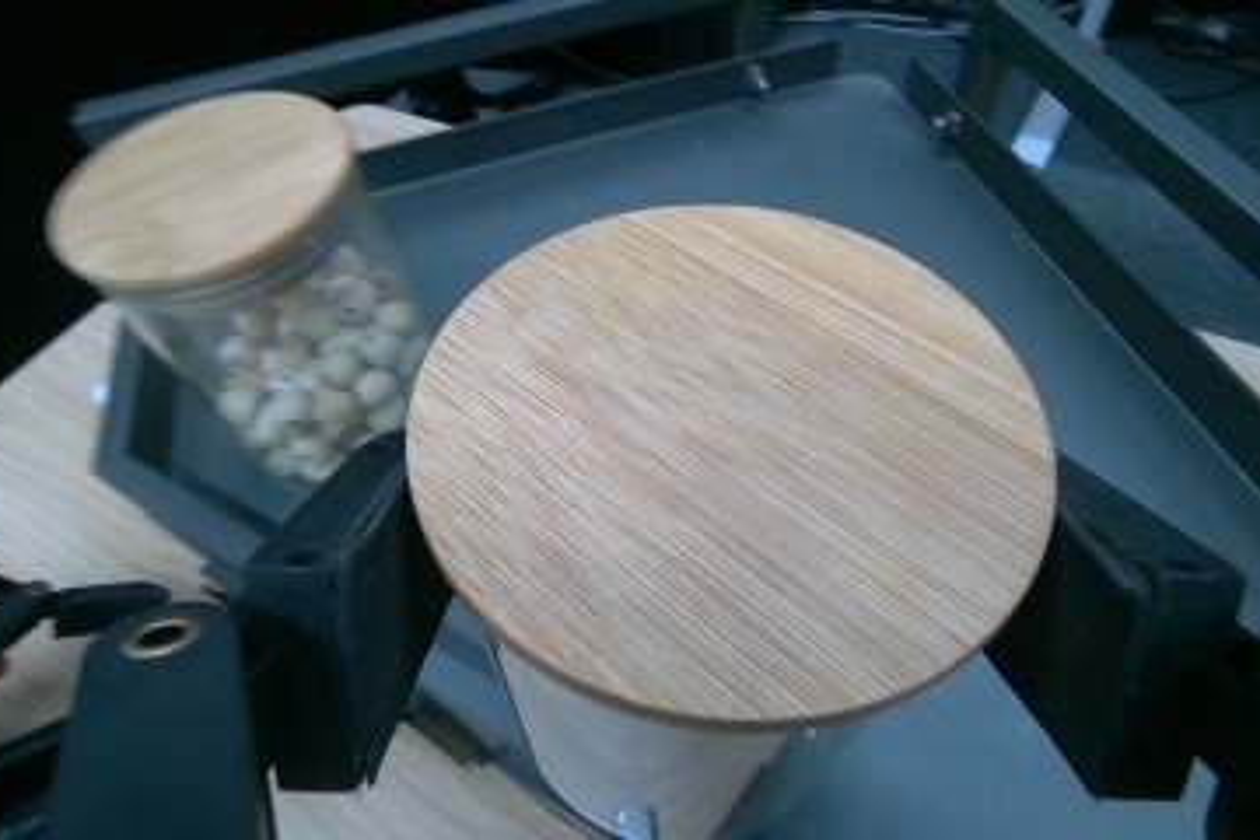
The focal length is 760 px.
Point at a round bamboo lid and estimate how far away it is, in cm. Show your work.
Pixel: (733, 460)
Edges: (411, 469), (1051, 469)
Span in pixels = 1051 - 411 = 640 px
True span ~ 6.3 cm
Distance = focal length * true span / span in pixels = 760 * 6.3 / 640 = 7.5 cm
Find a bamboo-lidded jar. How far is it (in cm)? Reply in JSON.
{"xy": [215, 218], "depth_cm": 16.2}
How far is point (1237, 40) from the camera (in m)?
1.548
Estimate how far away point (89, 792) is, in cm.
4.9
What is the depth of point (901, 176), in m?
0.280
